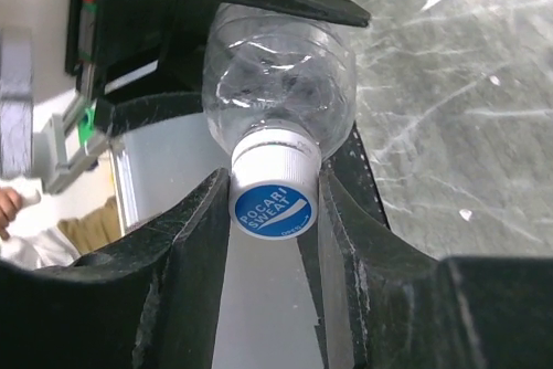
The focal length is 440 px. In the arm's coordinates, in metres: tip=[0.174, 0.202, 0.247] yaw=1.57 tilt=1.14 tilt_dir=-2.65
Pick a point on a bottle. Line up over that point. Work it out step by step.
Bottle: pixel (277, 71)
Going straight down, the gripper lands at: (520, 164)
Error right in the image ≈ -0.015 m
Error up in the image ≈ 0.041 m
Image right, in the arm's axes = (cos(yaw), sin(yaw)) = (cos(1.57), sin(1.57)) = (0.001, 1.000)
Image up, in the arm's axes = (-sin(yaw), cos(yaw)) = (-1.000, 0.001)
Move = error right × image right + error up × image up = -0.015 × (0.001, 1.000) + 0.041 × (-1.000, 0.001) = (-0.041, -0.015) m
New position = tip + move = (0.174, 0.202) + (-0.041, -0.015) = (0.133, 0.187) m
Length of the move = √((-0.041)² + (-0.015)²) = 0.044 m
Lined up before the move (within 0.02 m)? 0.044 ≥ 0.02, so no
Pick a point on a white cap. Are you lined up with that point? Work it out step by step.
White cap: pixel (275, 161)
Going straight down, the gripper lands at: (520, 164)
Error right in the image ≈ 0.011 m (measured in the arm's xy plane; from this camera angle, the point appears left of the landing spot)
Error up in the image ≈ 0.007 m
Image right, in the arm's axes = (cos(yaw), sin(yaw)) = (cos(1.57), sin(1.57)) = (0.001, 1.000)
Image up, in the arm's axes = (-sin(yaw), cos(yaw)) = (-1.000, 0.001)
Move = error right × image right + error up × image up = 0.011 × (0.001, 1.000) + 0.007 × (-1.000, 0.001) = (-0.007, 0.011) m
New position = tip + move = (0.174, 0.202) + (-0.007, 0.011) = (0.167, 0.213) m
Length of the move = √((-0.007)² + 0.011²) = 0.013 m
Lined up (within 0.02 m)? 0.013 < 0.02, so yes
